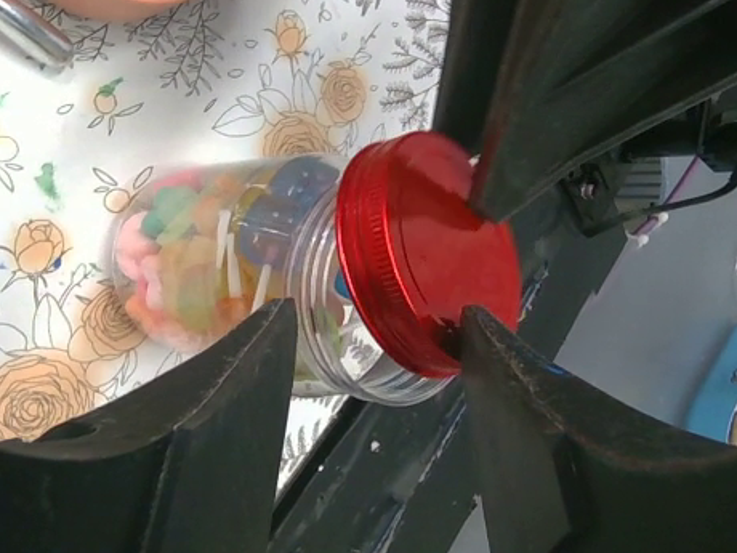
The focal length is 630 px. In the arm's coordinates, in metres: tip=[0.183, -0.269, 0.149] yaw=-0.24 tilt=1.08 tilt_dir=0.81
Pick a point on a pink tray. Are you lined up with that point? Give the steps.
Pink tray: at (103, 2)
Spot straight below the gripper: (375, 315)
Gap right in the picture ≈ -0.032 m
Gap up in the picture ≈ 0.092 m
Picture right, in the arm's axes = (cos(yaw), sin(yaw)) = (cos(-0.24), sin(-0.24)) = (0.971, -0.238)
Picture up, in the arm's axes = (-sin(yaw), cos(yaw)) = (0.238, 0.971)
Move = gap right * picture right + gap up * picture up = -0.032 * (0.971, -0.238) + 0.092 * (0.238, 0.971) = (-0.009, 0.097) m
Target = tip + move = (0.183, -0.269) + (-0.009, 0.097) = (0.174, -0.172) m
Length of the move = sqrt((-0.009)^2 + 0.097^2) = 0.097 m
Lined up (within 0.02 m)? 0.097 >= 0.02, so no
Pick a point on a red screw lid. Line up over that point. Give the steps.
Red screw lid: at (420, 258)
Spot straight below the gripper: (375, 315)
Gap right in the picture ≈ 0.003 m
Gap up in the picture ≈ 0.014 m
Picture right, in the arm's axes = (cos(yaw), sin(yaw)) = (cos(-0.24), sin(-0.24)) = (0.971, -0.238)
Picture up, in the arm's axes = (-sin(yaw), cos(yaw)) = (0.238, 0.971)
Move = gap right * picture right + gap up * picture up = 0.003 * (0.971, -0.238) + 0.014 * (0.238, 0.971) = (0.006, 0.013) m
Target = tip + move = (0.183, -0.269) + (0.006, 0.013) = (0.189, -0.256) m
Length of the move = sqrt(0.006^2 + 0.013^2) = 0.014 m
Already lined up (within 0.02 m)? 0.014 < 0.02, so yes
